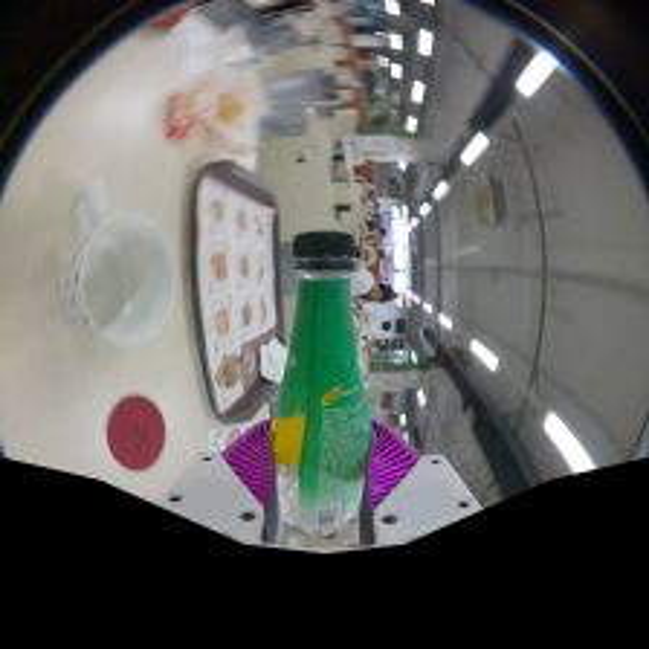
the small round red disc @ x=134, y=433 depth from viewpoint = 18.5 cm
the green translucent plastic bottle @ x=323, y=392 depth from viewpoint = 9.7 cm
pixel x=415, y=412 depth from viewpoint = 661.8 cm
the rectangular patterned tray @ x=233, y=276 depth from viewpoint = 39.6 cm
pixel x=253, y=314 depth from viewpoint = 47.2 cm
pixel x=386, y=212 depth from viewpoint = 639.3 cm
